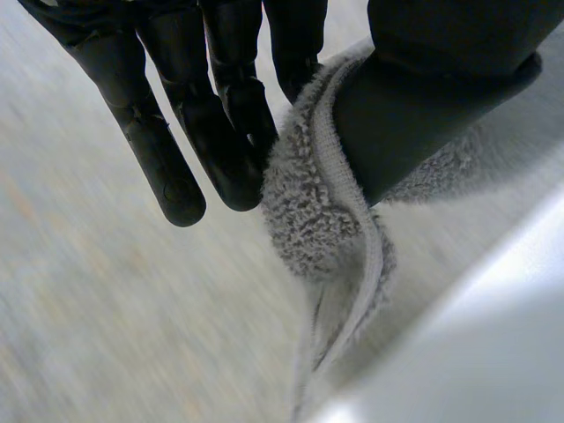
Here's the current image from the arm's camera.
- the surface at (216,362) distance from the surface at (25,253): 36 cm
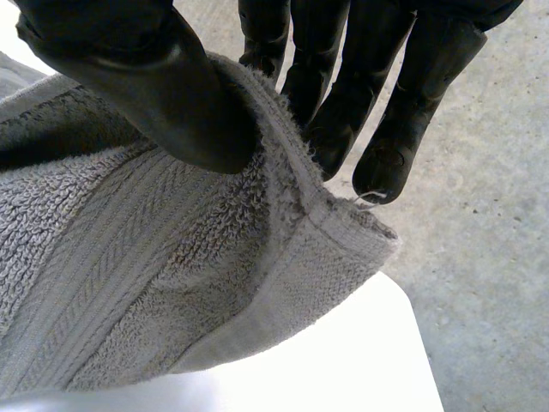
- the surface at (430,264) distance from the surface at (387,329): 24 cm
